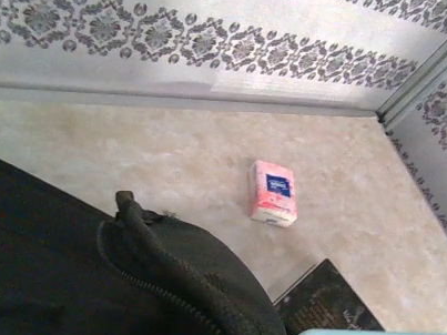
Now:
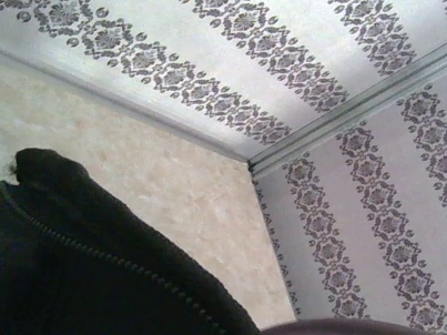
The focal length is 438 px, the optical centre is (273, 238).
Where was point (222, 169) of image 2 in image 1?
[350, 132]
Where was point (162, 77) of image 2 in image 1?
[266, 59]
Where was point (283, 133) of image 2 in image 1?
[409, 70]
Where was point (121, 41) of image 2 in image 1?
[216, 39]
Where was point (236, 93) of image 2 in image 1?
[347, 47]
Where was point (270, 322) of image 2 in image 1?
[438, 283]
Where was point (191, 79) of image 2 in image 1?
[295, 50]
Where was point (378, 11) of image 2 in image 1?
out of view
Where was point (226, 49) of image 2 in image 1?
[324, 4]
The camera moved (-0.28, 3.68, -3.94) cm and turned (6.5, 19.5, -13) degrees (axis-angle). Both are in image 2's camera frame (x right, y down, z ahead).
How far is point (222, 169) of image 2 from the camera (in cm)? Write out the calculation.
Match in image 1: (350, 132)
Lens distortion: small
Without the rotation = (350, 132) rotated by (-6.5, -19.5, 13) degrees = (216, 187)
Shift in y = 187 - 169 = 18 px
Pixels from centre = 187 - 238 = -51 px
Depth = (focal length * move down - pixels from centre * move ahead) / shift = (438 * 3.68 - (-51) * (-3.94)) / 18 = (1611.84 - 200.94) / 18 = 1410.9 / 18 = 78.4 cm
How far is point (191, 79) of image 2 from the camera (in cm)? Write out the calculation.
Match in image 1: (295, 50)
Lens distortion: small
Without the rotation = (295, 50) rotated by (-6.5, -19.5, 13) degrees = (182, 95)
Shift in y = 95 - 79 = 16 px
Pixels from centre = 95 - 238 = -143 px
Depth = (focal length * move down - pixels from centre * move ahead) / shift = (438 * 3.68 - (-143) * (-3.94)) / 16 = (1611.84 - 563.42) / 16 = 1048.42 / 16 = 65.5 cm
